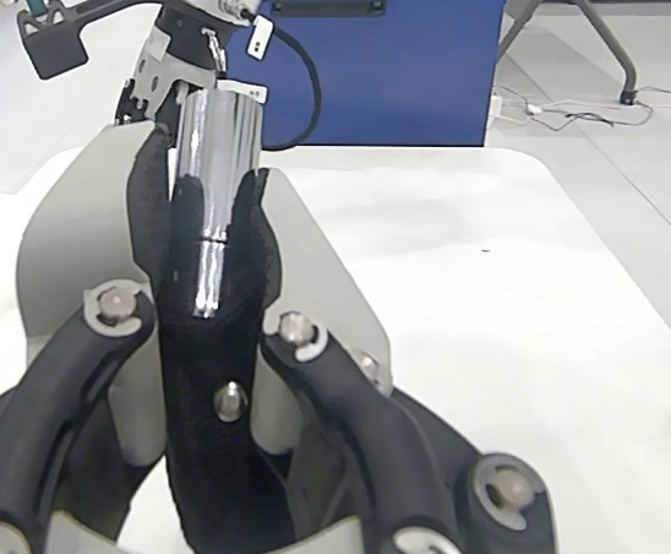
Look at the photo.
Is it more than 120 cm from the camera to the spot at <527, 270>? Yes or no?
No
How far is the spot at <528, 452> from where the picture was taken (cm)?
The spot at <528, 452> has a depth from the camera of 38 cm.
dist the spot at <528, 452> to the spot at <527, 270> (cm)?
The actual distance between the spot at <528, 452> and the spot at <527, 270> is close to 19 cm.
Checking: how far is the spot at <54, 128> from my camera right now (cm)?
Measured from the camera, the spot at <54, 128> is 224 cm away.
Is the separation between the spot at <431, 275> and the camera under 37 cm? Yes or no?
No
Guess how far the spot at <616, 7> is from the lens. (Unit: cm)
From the lens, the spot at <616, 7> is about 388 cm away.
Let me know the depth of the spot at <306, 113>. (Unit: cm)
The depth at the spot at <306, 113> is 76 cm.
The spot at <511, 275> — depth (cm)?
The spot at <511, 275> lies at roughly 53 cm from the camera.
